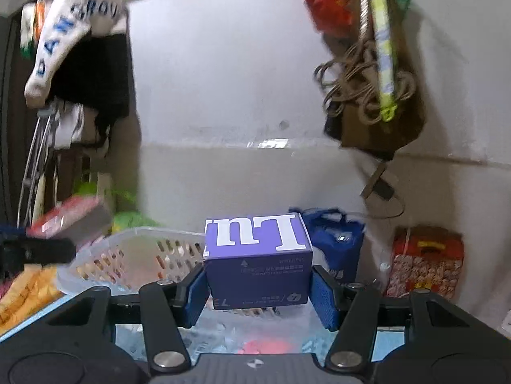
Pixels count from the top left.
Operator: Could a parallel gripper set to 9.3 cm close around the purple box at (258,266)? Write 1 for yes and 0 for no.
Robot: 1
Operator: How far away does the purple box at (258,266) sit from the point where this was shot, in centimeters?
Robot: about 12.7 cm
